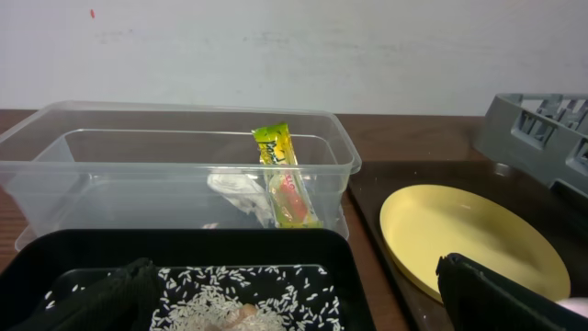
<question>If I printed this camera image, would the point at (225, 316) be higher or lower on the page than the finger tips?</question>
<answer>Lower.</answer>
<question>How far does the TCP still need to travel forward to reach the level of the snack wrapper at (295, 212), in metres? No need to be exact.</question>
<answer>0.17m.</answer>
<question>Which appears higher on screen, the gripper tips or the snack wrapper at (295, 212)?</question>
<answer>The snack wrapper at (295, 212).</answer>
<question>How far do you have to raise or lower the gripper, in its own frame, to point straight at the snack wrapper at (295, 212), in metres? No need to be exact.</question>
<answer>Down 0.10m.</answer>
